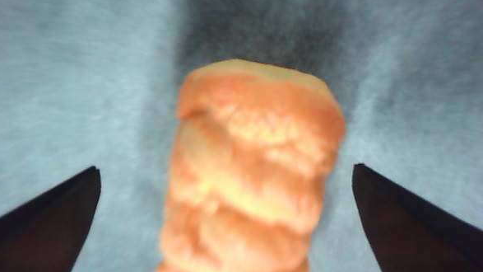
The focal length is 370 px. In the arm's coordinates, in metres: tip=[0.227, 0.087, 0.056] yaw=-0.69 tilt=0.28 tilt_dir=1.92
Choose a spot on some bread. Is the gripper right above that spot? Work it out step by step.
Bread: at (248, 171)
Going straight down, the gripper lands at: (229, 177)
Error right in the image ~ 0.009 m
Error up in the image ~ 0.010 m
Image right, in the arm's axes = (cos(yaw), sin(yaw)) = (cos(-0.69), sin(-0.69)) = (0.771, -0.637)
Image up, in the arm's axes = (-sin(yaw), cos(yaw)) = (0.637, 0.771)
Move = error right * image right + error up * image up = 0.009 * (0.771, -0.637) + 0.010 * (0.637, 0.771) = (0.013, 0.002) m
New position = tip + move = (0.227, 0.087) + (0.013, 0.002) = (0.240, 0.089) m
Length of the move = sqrt(0.013**2 + 0.002**2) = 0.013 m
Lined up (within 0.02 m)? 0.013 < 0.02, so yes
